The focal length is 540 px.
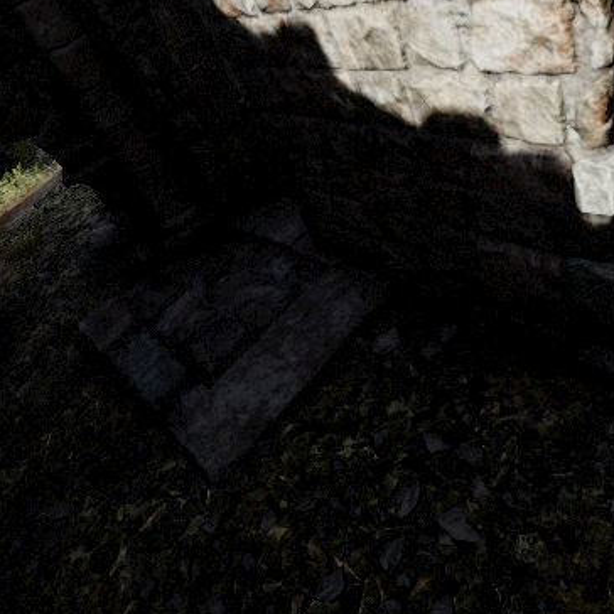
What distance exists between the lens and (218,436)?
15.9 ft

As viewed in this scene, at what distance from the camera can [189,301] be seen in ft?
21.1

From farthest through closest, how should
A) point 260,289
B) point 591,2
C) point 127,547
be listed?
1. point 260,289
2. point 127,547
3. point 591,2

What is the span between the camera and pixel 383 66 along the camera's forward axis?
316cm

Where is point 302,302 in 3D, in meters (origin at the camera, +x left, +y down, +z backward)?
(0.04, -0.07, -5.54)

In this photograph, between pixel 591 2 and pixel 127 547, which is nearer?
pixel 591 2

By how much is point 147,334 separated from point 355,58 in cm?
415

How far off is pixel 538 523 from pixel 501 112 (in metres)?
2.43

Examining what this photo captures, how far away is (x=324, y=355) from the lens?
16.3 ft

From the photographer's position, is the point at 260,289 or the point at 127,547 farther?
the point at 260,289

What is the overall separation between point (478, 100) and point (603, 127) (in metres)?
0.66

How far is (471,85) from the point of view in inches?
111

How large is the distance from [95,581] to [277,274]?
10.6 feet

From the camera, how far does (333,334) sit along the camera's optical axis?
16.6 ft

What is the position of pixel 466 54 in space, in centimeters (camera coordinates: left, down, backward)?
(-84, -133, -268)

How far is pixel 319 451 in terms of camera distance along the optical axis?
174 inches

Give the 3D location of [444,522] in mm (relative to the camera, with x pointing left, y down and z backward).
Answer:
(-873, 1330, -3566)

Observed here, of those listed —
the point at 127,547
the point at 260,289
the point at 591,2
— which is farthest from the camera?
the point at 260,289

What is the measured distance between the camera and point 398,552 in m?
3.59

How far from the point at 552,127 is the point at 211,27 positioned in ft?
9.25

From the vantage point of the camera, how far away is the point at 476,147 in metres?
3.09

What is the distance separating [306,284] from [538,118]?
11.2 feet
